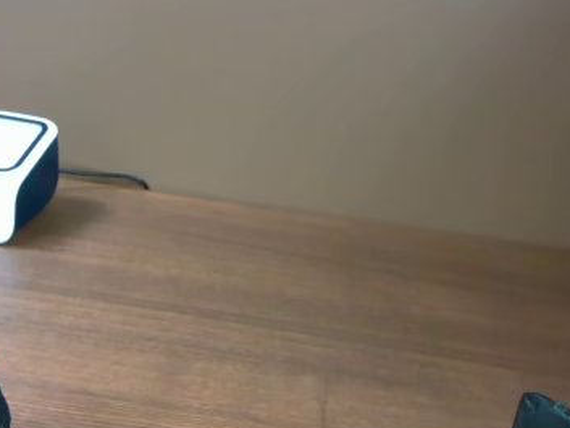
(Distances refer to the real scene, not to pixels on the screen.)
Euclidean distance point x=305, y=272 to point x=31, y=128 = 306 millimeters.
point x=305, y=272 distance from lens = 509 millimeters.
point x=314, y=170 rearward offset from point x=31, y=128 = 113 millimeters.
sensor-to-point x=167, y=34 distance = 554 millimeters.
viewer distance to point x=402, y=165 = 620 millimeters.
